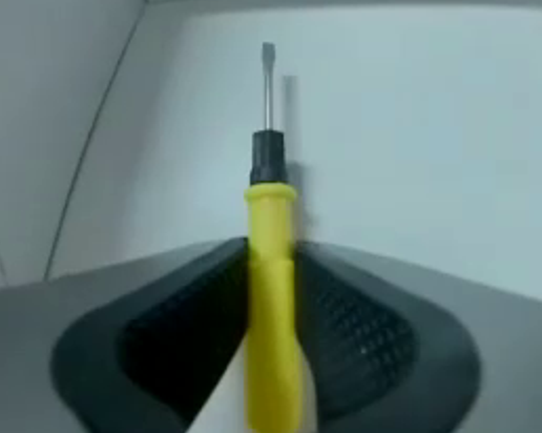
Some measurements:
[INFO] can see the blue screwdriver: No
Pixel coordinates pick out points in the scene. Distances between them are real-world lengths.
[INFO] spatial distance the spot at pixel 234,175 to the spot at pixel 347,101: 6.5 cm
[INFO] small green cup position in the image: Small green cup not visible
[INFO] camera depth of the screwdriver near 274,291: 12.1 cm
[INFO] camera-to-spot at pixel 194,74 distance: 16.4 cm
